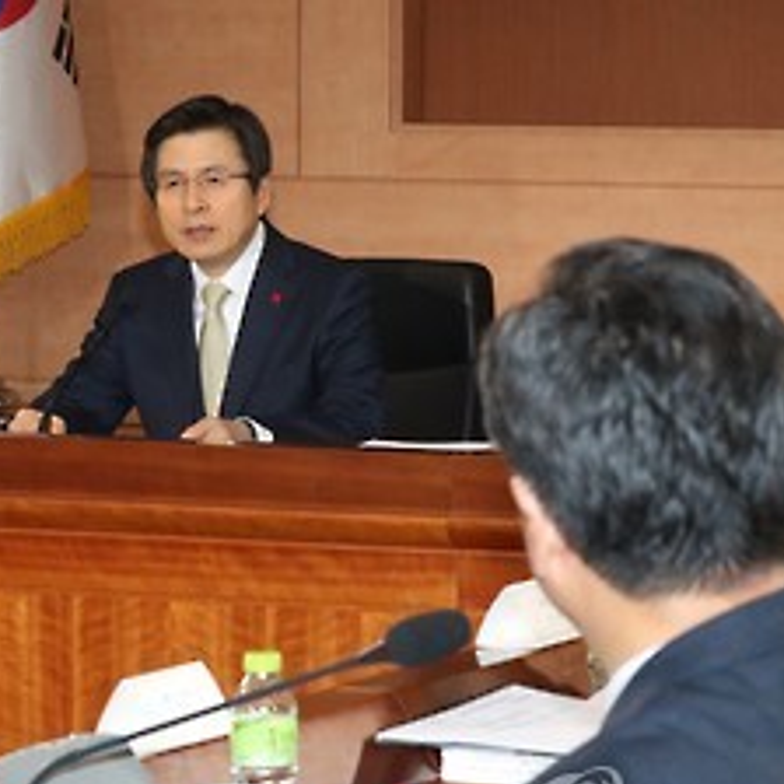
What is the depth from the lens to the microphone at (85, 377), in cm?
600.4
